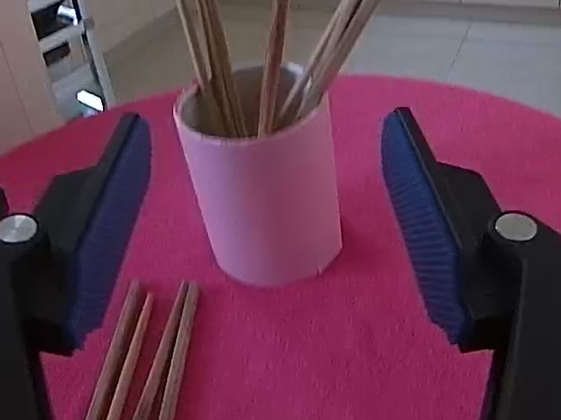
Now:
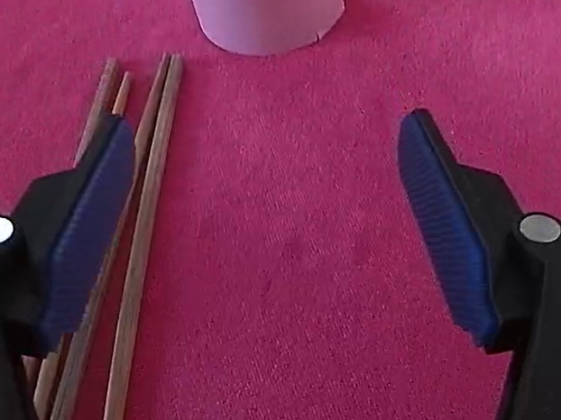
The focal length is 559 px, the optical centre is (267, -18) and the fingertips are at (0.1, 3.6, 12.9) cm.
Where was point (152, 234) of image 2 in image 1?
out of view
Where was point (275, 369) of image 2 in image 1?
out of view
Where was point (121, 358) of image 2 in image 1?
out of view
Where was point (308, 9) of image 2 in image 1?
[310, 248]
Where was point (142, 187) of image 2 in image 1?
[163, 396]
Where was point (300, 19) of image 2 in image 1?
[303, 256]
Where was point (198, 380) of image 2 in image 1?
out of view
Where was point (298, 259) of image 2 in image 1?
out of view
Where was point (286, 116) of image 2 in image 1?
[288, 339]
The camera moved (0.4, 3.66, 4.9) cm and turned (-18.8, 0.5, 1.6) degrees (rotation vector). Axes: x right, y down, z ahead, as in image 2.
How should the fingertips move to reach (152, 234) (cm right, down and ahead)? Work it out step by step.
In image 1: out of view, so can't triangulate
Depth ≈ 20.6 cm
Right of the camera ≈ -4.6 cm
Down from the camera ≈ 10.2 cm
Offset = (right, down, depth) - fingertips = (-4.6, 10.2, 20.6) - (0.1, 3.6, 12.9) = (-4.7, 6.6, 7.7) cm
If I closed now, would that point be between the fingertips? no
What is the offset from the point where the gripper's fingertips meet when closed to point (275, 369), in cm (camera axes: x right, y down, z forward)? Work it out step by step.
In image 1: out of view, so can't triangulate
Depth ≈ 15.5 cm
Right of the camera ≈ 0.3 cm
Down from the camera ≈ 13.1 cm
Offset = (right, down, depth) - fingertips = (0.3, 13.1, 15.5) - (0.1, 3.6, 12.9) = (0.2, 9.5, 2.6) cm
If I closed now, would that point be between the fingertips? no
